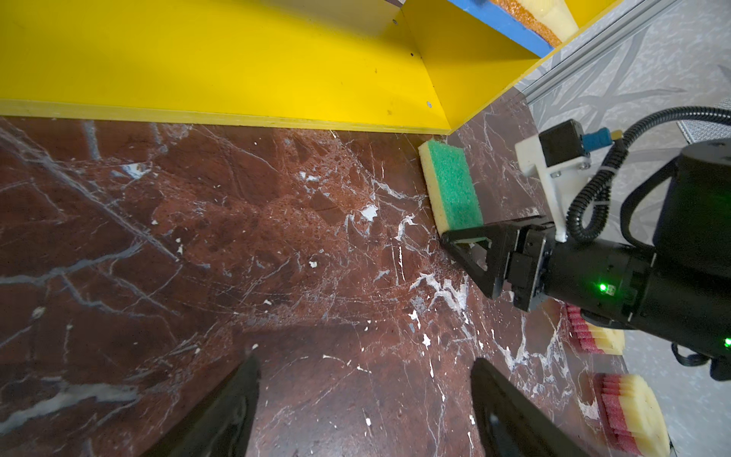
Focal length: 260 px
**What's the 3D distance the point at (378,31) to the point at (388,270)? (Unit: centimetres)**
Around 29.2 centimetres, point to point.

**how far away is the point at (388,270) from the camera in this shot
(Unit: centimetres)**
Estimated at 24.1 centimetres.

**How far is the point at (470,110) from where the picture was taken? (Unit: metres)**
About 0.342 metres.

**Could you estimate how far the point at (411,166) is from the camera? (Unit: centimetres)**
I'd estimate 30.8 centimetres.

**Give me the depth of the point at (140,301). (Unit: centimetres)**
Close to 13.9 centimetres.

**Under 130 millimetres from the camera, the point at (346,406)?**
no

